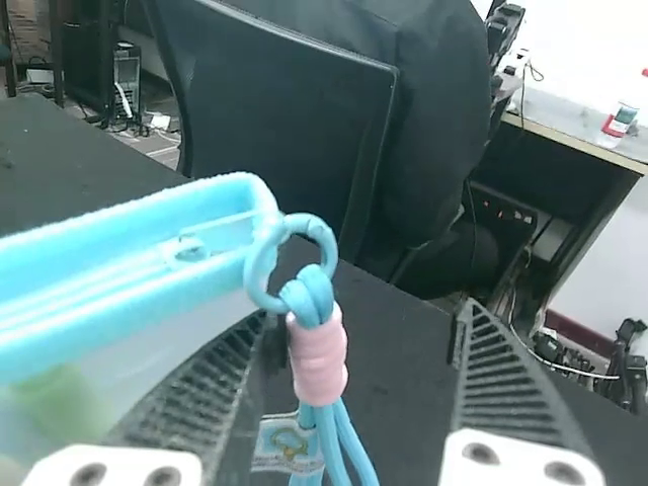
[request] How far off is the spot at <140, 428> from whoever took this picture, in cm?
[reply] That's 8.3cm.
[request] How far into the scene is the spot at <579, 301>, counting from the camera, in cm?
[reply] 150.4cm from the camera.
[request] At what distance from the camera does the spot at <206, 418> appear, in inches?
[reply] The spot at <206, 418> sits about 3.4in away.
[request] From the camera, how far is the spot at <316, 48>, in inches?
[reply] It's roughly 22.6in from the lens.
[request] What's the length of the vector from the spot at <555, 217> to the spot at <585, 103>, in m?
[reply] Approximately 0.379m.
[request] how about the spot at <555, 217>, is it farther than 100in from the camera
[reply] nope
